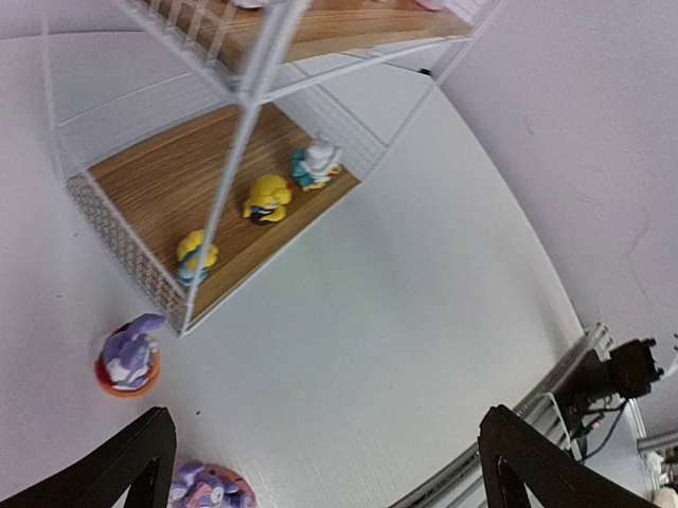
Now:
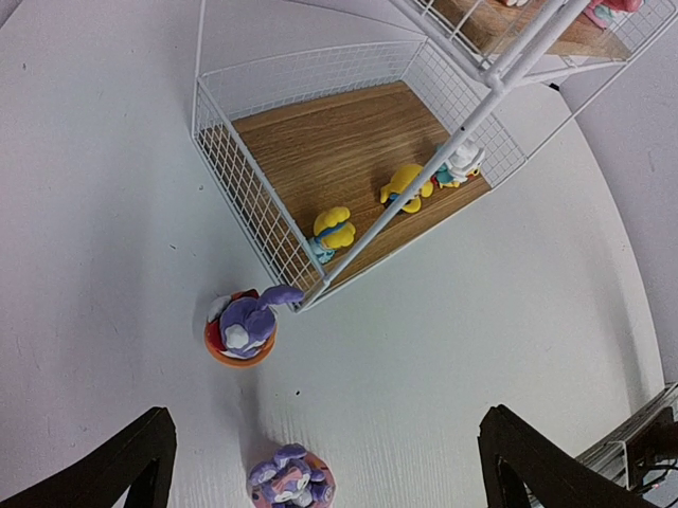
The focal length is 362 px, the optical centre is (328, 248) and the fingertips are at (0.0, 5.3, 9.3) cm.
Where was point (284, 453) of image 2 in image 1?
[185, 470]
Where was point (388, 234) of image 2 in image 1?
[257, 246]
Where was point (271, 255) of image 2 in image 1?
[145, 288]
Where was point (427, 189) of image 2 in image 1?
[285, 197]
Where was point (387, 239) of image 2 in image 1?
[256, 251]
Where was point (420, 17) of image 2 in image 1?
[181, 56]
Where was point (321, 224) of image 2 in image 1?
[183, 250]
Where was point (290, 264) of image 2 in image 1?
[161, 292]
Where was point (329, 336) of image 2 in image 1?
[216, 352]
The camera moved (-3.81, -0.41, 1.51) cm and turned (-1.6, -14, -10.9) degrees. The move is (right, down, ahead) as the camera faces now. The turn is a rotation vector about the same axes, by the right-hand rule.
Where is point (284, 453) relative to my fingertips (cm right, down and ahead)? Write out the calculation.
Same point in image 1: (185, 470)
Lens distortion: too large to triangulate
Depth: about 18.2 cm
Right of the camera: about -2.5 cm
Down from the camera: about 11.7 cm
From the fingertips = (right, down, depth) - fingertips = (-2.5, 11.7, 18.2) - (0.0, 5.3, 9.3) = (-2.5, 6.4, 8.9) cm
Between the fingers? no
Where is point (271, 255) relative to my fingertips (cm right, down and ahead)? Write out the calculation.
Same point in image 1: (145, 288)
Lens distortion: too large to triangulate
Depth: about 28.9 cm
Right of the camera = (x - centre x) * depth / focal length = (271 - 328) * 28.9 / 362 = -4.6 cm
Down from the camera = (y - centre y) * depth / focal length = (255 - 248) * 28.9 / 362 = 0.6 cm
From the fingertips = (right, down, depth) - fingertips = (-4.6, 0.6, 28.9) - (0.0, 5.3, 9.3) = (-4.6, -4.7, 19.6) cm
Between the fingers? no
